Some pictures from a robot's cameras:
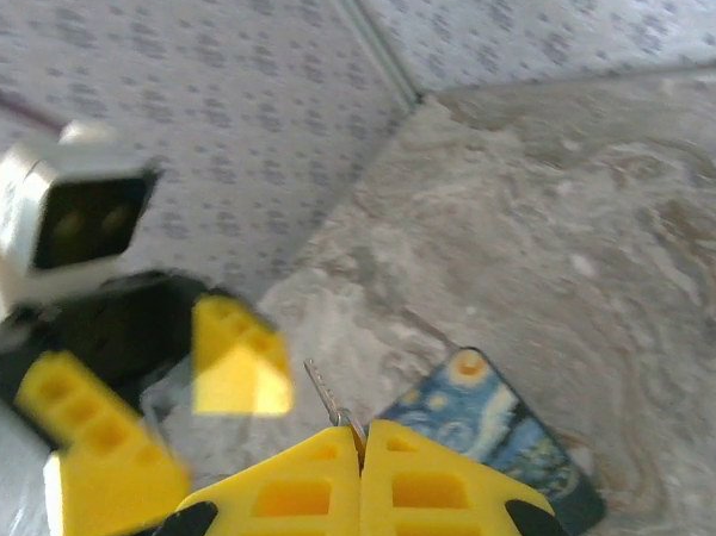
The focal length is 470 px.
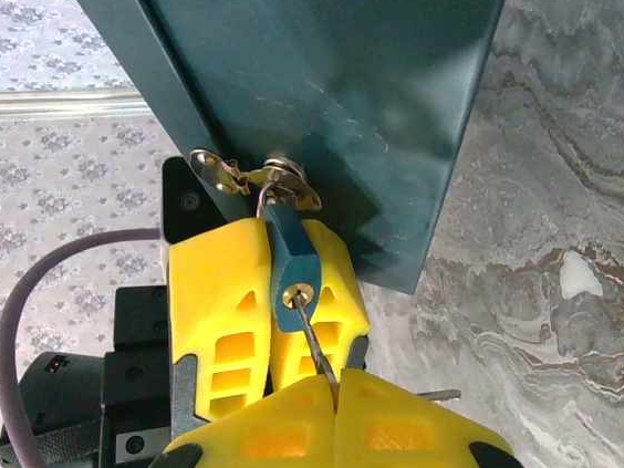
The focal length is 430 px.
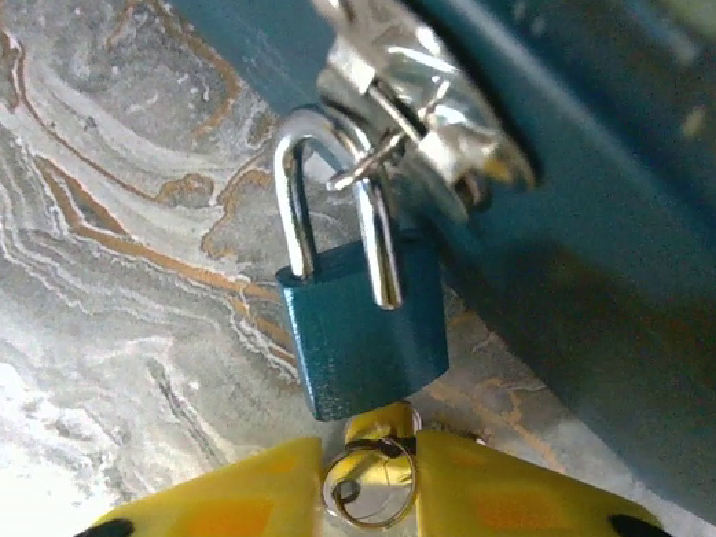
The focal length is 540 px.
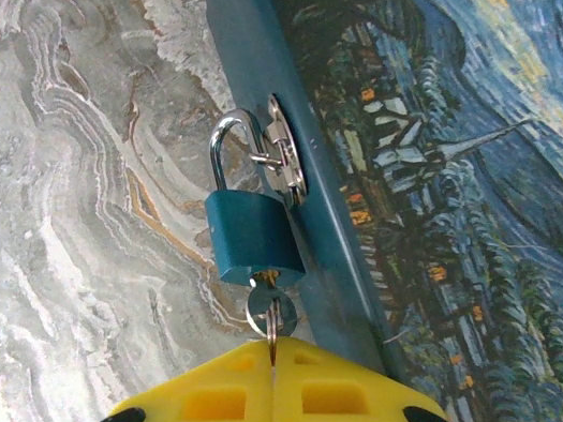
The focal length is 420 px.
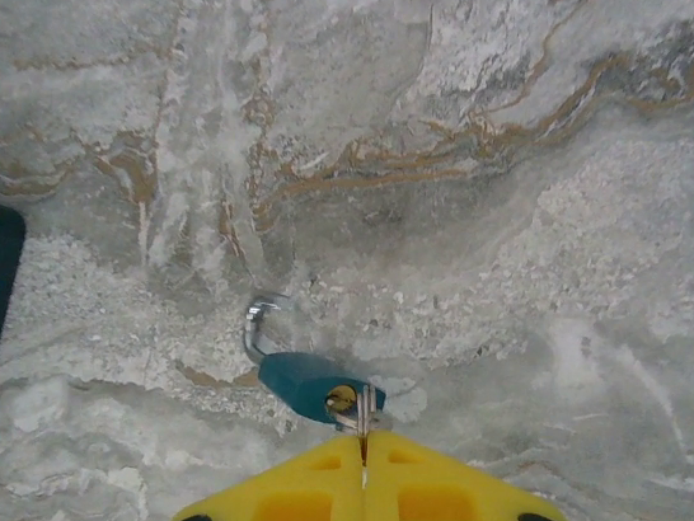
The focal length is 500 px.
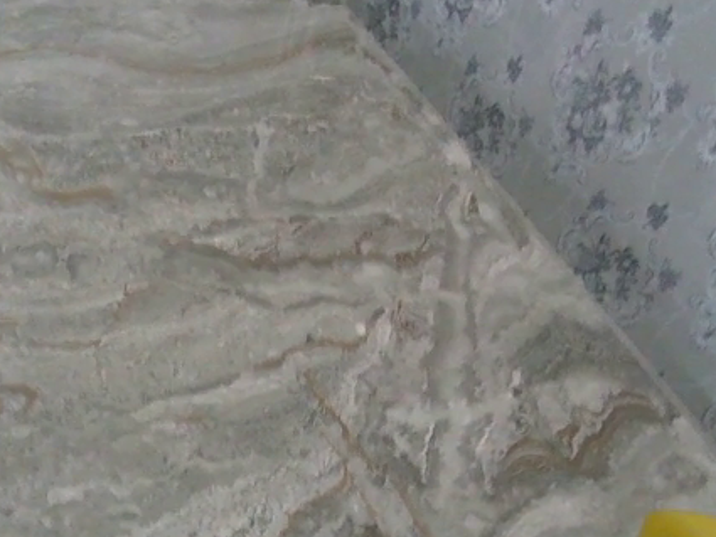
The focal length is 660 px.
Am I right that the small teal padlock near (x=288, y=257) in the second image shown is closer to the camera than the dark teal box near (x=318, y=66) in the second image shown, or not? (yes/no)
no
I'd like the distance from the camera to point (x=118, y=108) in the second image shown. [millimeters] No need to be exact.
791 millimetres
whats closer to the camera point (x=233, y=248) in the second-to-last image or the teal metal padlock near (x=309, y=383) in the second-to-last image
the teal metal padlock near (x=309, y=383) in the second-to-last image
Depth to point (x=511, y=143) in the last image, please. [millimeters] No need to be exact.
400 millimetres
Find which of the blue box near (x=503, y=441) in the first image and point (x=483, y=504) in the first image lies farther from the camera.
the blue box near (x=503, y=441) in the first image
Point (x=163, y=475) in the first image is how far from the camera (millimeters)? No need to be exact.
138 millimetres
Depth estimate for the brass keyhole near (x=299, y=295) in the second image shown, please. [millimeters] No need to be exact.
108 millimetres
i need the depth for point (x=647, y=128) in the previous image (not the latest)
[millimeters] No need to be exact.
132 millimetres
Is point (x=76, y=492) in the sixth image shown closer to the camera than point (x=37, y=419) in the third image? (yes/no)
no
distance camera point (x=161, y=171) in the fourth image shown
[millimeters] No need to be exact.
147 millimetres
